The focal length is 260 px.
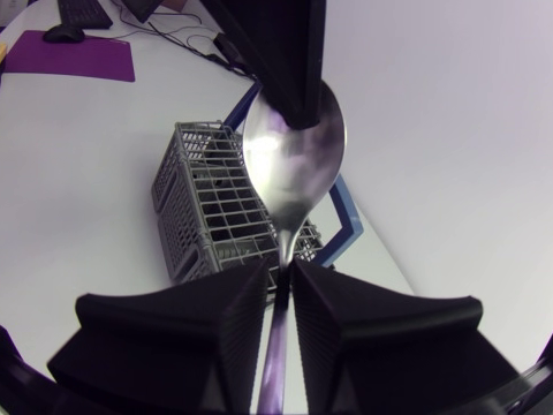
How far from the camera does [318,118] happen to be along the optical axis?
10.5 centimetres

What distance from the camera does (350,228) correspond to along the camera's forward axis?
192 millimetres

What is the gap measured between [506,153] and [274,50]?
672 millimetres

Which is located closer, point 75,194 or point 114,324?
point 114,324

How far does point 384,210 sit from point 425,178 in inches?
6.00

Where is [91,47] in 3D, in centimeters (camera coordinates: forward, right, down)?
(44.6, -47.5, -39.5)

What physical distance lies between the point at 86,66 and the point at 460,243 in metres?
1.000

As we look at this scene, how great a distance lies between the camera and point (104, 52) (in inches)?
18.40

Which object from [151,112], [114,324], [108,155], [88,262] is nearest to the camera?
[114,324]

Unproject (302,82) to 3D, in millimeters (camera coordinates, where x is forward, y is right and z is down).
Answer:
(99, 11, -51)

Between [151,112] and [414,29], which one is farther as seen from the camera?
[414,29]

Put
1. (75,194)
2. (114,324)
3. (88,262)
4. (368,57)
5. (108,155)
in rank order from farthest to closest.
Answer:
(368,57), (108,155), (75,194), (88,262), (114,324)

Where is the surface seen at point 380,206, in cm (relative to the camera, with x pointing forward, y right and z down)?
(70.9, 29.8, 0.0)

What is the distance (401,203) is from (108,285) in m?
0.688

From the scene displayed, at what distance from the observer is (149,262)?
11.37 inches

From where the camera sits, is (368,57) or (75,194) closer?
(75,194)

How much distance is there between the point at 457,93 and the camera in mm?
517

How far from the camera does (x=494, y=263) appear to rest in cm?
48.8

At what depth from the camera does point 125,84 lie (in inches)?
17.81

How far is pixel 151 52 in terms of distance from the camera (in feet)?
1.978

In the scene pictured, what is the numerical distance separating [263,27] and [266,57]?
0.014 meters

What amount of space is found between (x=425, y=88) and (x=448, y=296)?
577 mm

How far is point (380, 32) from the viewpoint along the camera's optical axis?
2.074 ft
